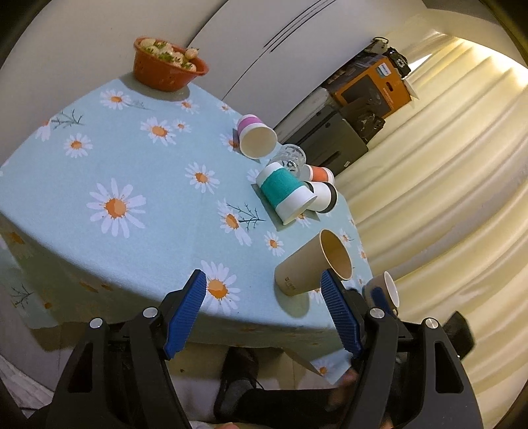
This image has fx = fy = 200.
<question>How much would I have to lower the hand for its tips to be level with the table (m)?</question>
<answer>0.089</answer>
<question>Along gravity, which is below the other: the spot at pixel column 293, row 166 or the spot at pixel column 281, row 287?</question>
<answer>spot at pixel column 281, row 287</answer>
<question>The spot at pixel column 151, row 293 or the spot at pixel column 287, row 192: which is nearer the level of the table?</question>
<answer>spot at pixel column 151, row 293</answer>
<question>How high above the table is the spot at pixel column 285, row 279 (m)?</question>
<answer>0.018</answer>
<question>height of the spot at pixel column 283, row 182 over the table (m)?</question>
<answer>0.050</answer>
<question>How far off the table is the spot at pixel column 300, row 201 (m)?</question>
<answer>0.058</answer>
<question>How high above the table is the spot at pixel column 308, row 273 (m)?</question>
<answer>0.054</answer>
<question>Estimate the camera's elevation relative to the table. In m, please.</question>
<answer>0.180</answer>
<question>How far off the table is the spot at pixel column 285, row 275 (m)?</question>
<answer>0.020</answer>
